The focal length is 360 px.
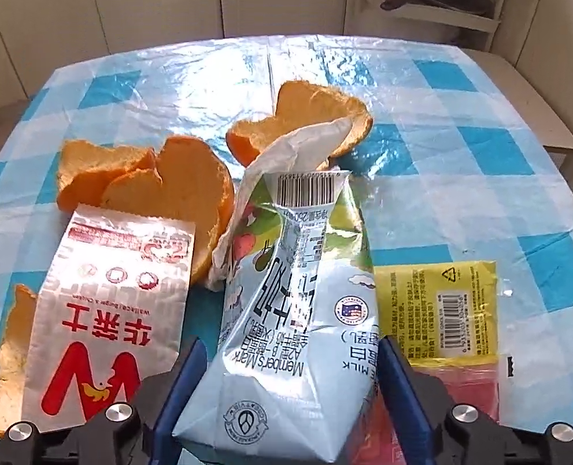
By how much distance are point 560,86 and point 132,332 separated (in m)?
0.891

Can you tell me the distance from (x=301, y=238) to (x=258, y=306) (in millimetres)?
28

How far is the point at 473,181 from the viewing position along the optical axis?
0.226 m

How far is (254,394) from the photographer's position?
79 millimetres

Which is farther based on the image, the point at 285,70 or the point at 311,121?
the point at 285,70

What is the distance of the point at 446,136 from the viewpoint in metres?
0.254

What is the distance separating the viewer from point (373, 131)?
0.831 feet

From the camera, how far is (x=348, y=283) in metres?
0.106

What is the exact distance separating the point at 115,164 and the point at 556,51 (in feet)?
2.884

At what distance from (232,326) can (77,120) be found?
0.884ft

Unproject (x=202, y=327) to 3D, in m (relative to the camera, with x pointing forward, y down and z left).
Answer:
(0.165, 0.046, 0.041)

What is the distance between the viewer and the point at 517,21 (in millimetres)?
646

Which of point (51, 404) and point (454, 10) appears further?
point (454, 10)

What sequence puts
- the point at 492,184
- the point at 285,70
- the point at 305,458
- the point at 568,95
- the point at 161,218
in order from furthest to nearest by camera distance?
the point at 568,95
the point at 285,70
the point at 492,184
the point at 161,218
the point at 305,458

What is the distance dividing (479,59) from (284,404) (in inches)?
35.91

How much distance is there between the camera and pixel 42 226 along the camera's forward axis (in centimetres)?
20.0

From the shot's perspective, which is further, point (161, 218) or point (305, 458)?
point (161, 218)

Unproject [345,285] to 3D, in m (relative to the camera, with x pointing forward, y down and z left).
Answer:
(0.105, 0.016, -0.018)

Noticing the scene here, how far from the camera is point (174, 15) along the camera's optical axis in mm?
860

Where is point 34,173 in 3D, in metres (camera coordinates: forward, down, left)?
(0.230, -0.050, 0.200)

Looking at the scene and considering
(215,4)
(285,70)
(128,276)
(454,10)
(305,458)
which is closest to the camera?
(305,458)

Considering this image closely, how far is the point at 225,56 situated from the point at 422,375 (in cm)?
32.9

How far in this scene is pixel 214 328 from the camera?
0.542ft
